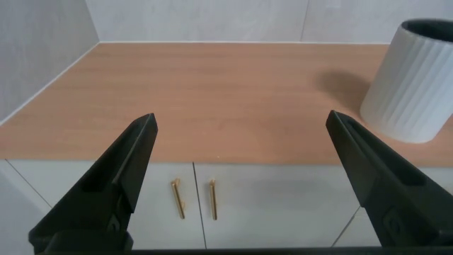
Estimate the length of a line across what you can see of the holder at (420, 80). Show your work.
True size ≈ 23.9 cm
Opposite edges: (393, 138), (449, 20)
Size in pixels = √((449 − 393)² + (138 − 20)²) = 131 px
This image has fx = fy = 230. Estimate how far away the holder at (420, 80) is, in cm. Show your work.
Distance from the camera = focal length × true size / size in pixels = 230 × 23.9 / 131 = 42.0 cm
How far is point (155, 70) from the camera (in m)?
0.712
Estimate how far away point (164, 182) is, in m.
0.509
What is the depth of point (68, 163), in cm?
47.5
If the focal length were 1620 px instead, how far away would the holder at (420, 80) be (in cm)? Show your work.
Distance from the camera = focal length × true size / size in pixels = 1620 × 23.9 / 131 = 295.6 cm
